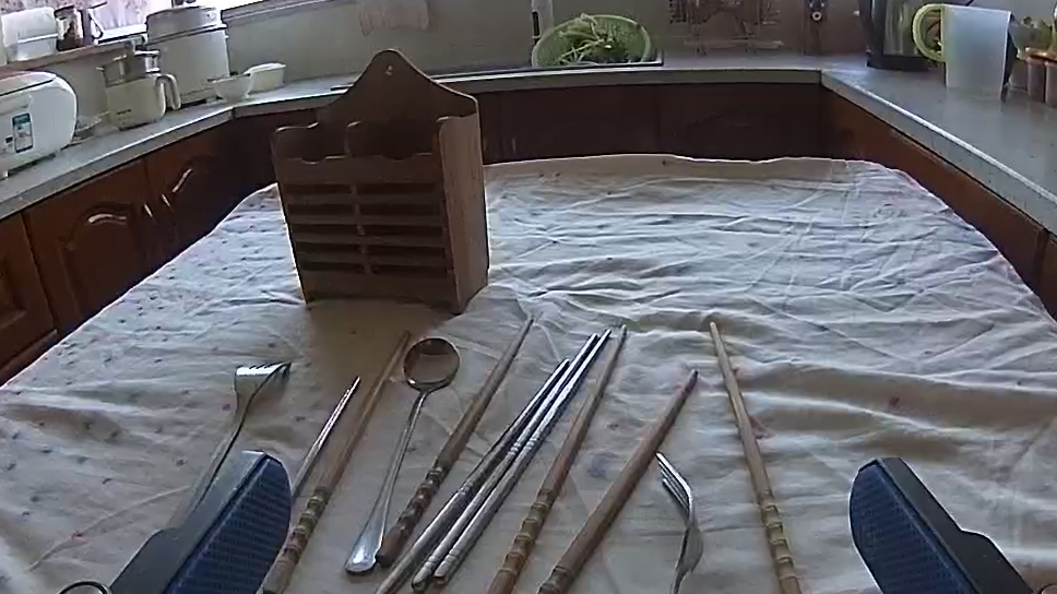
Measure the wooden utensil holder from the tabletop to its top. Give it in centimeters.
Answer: approximately 15.1cm
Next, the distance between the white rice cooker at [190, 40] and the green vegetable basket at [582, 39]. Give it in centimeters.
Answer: approximately 115.6cm
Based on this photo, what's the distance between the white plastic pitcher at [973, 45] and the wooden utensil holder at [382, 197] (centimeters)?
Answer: approximately 101.7cm
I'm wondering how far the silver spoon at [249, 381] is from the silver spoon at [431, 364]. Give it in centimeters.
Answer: approximately 11.6cm
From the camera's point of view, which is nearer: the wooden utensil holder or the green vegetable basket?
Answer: the wooden utensil holder
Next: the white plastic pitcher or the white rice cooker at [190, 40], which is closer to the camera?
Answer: the white plastic pitcher
